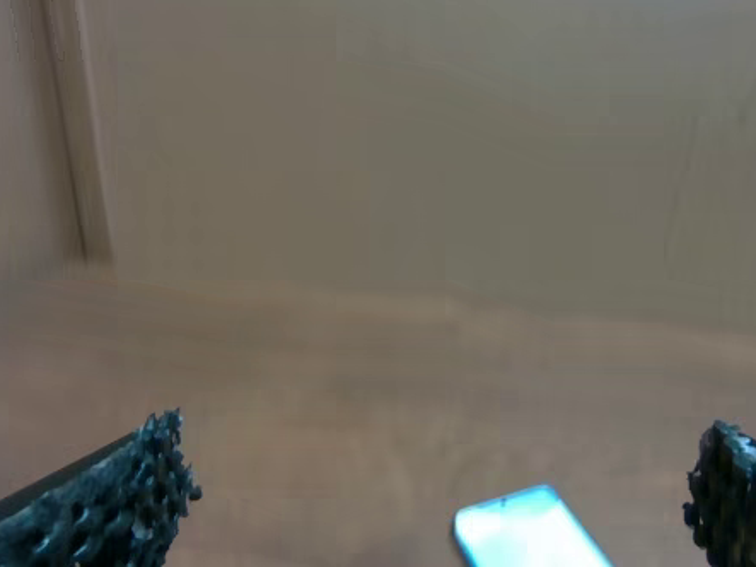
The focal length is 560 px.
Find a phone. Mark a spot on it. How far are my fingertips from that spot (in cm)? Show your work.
Where the fingertips would meet: pixel (441, 458), depth ≈ 9.5 cm
Phone: pixel (519, 530), depth ≈ 34.3 cm
Ahead = object depth − fingertip depth = 34.3 − 9.5 = 24.8 cm
Right of the fingertips ≈ 4.6 cm
Down from the fingertips ≈ 13.3 cm
Total distance = √(ahead² + right² + down²) = √(24.8² + 4.6² + 13.3²) = 28.5 cm
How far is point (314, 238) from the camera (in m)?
0.654
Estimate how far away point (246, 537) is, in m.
0.336
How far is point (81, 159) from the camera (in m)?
0.653
